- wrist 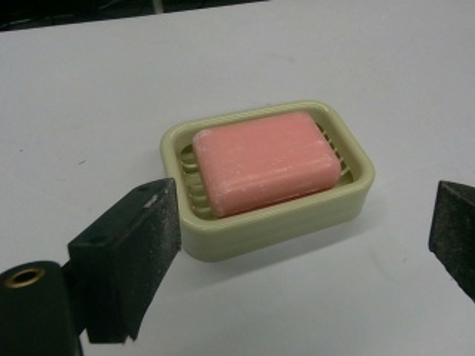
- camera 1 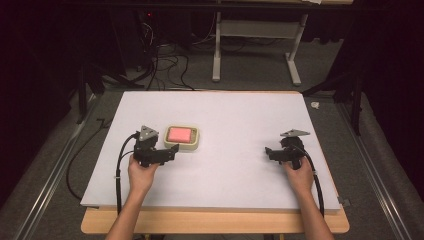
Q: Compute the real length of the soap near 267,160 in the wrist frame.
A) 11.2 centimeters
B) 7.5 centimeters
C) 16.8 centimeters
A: B
